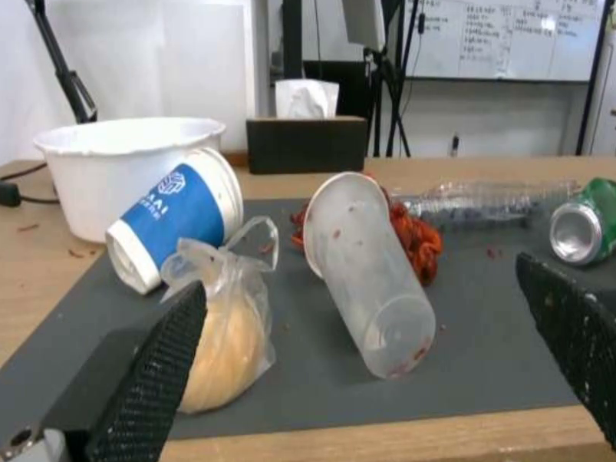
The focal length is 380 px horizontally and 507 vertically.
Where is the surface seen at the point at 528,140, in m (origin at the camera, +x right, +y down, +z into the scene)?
(1.780, -0.549, 2.938)

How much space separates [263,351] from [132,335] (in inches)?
7.46

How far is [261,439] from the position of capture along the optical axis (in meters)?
0.230

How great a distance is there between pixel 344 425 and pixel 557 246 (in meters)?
0.333

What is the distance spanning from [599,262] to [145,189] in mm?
528

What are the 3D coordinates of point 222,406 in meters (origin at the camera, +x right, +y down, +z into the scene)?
(-0.058, 0.089, 0.253)

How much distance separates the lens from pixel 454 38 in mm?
2423

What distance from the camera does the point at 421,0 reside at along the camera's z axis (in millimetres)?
2346

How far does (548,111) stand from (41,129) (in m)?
3.284

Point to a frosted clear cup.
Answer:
(366, 275)

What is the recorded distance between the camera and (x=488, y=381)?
0.265 m

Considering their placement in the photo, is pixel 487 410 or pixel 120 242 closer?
pixel 487 410

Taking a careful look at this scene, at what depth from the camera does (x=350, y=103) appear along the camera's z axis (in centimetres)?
258.3

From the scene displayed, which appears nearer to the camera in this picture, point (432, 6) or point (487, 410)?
point (487, 410)

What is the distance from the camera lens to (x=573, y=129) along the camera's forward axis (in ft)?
9.580

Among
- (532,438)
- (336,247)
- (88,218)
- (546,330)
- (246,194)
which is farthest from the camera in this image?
(246,194)

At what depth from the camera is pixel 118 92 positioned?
775 millimetres

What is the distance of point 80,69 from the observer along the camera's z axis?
76.0 cm
